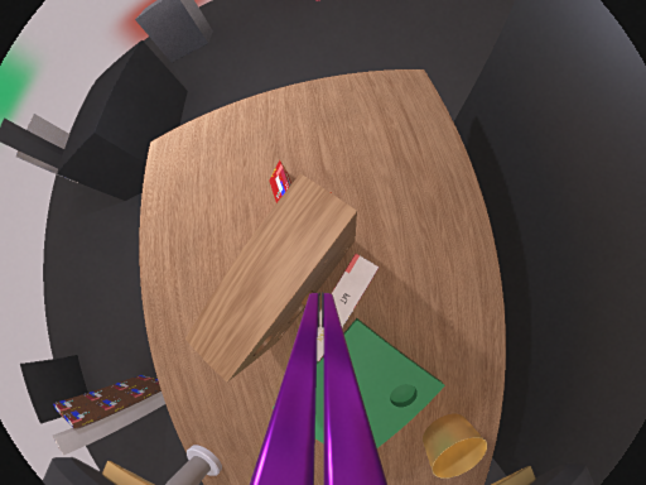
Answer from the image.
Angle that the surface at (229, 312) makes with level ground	0°
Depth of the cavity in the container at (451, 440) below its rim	7.8 cm
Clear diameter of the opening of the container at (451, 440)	9.3 cm
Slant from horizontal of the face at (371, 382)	0°
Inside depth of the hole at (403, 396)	1.6 cm
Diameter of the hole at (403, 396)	4.4 cm
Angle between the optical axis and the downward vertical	11°
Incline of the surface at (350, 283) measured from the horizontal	0°
